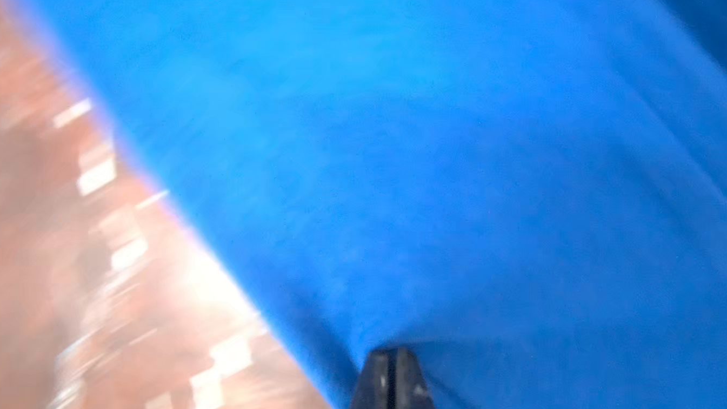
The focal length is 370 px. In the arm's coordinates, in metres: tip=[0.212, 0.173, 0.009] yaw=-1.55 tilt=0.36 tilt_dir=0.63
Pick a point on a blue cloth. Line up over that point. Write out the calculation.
Blue cloth: at (556, 136)
Going straight down, the gripper lands at: (386, 356)
Offset right in the picture ≈ 0.040 m
Offset up in the picture ≈ 0.055 m
Picture right, in the arm's axes = (cos(yaw), sin(yaw)) = (cos(-1.55), sin(-1.55)) = (0.021, -1.000)
Picture up, in the arm's axes = (-sin(yaw), cos(yaw)) = (1.000, 0.021)
Move = offset right × picture right + offset up × picture up = 0.040 × (0.021, -1.000) + 0.055 × (1.000, 0.021) = (0.056, -0.039) m
Goal = tip + move = (0.212, 0.173) + (0.056, -0.039) = (0.268, 0.134) m
Distance to move = √(0.056² + (-0.039)²) = 0.068 m
Lined up before the move (within 0.02 m)? 0.068 ≥ 0.02, so no
